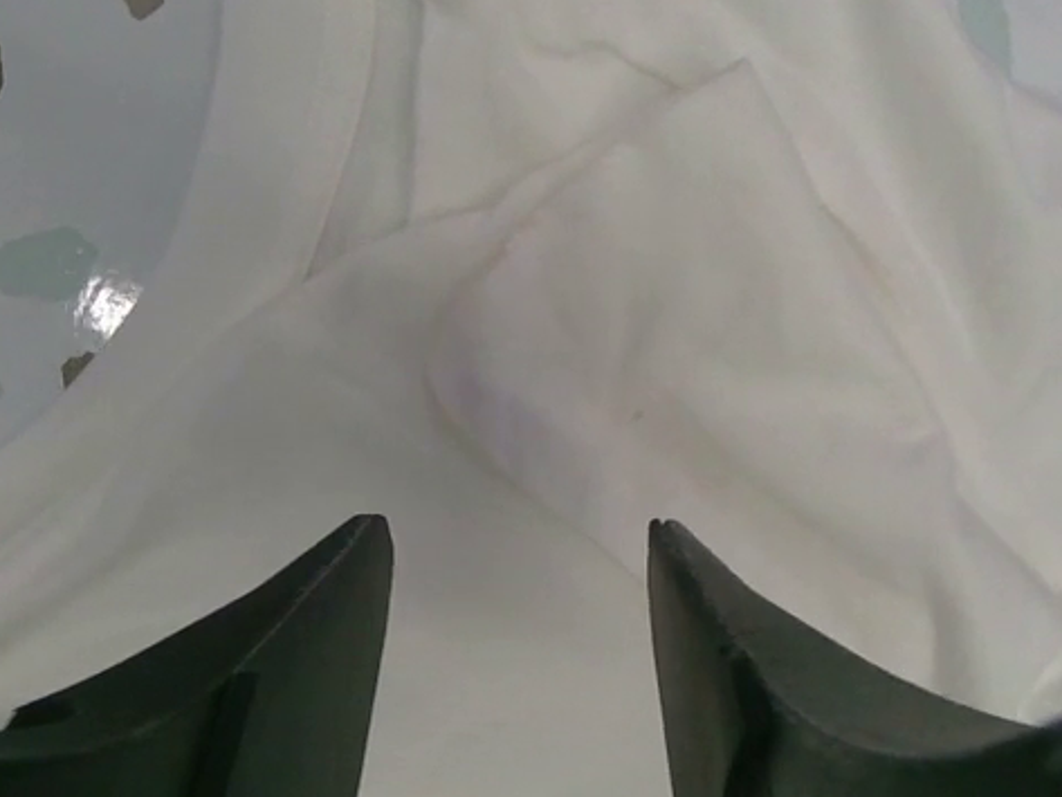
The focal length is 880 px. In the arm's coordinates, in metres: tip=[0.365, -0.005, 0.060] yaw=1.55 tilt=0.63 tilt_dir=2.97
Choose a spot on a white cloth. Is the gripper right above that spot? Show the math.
White cloth: pixel (807, 297)
Where the gripper would land: (500, 452)
Error right in the image: about 0.070 m
Error up in the image: about 0.034 m
Image right, in the arm's axes = (cos(yaw), sin(yaw)) = (cos(1.55), sin(1.55)) = (0.021, 1.000)
Image up, in the arm's axes = (-sin(yaw), cos(yaw)) = (-1.000, 0.021)
Move = error right * image right + error up * image up = 0.070 * (0.021, 1.000) + 0.034 * (-1.000, 0.021) = (-0.033, 0.071) m
Target = tip + move = (0.365, -0.005) + (-0.033, 0.071) = (0.332, 0.066) m
Distance to move = sqrt((-0.033)^2 + 0.071^2) = 0.078 m
Lined up (within 0.02 m)? 0.078 >= 0.02, so no
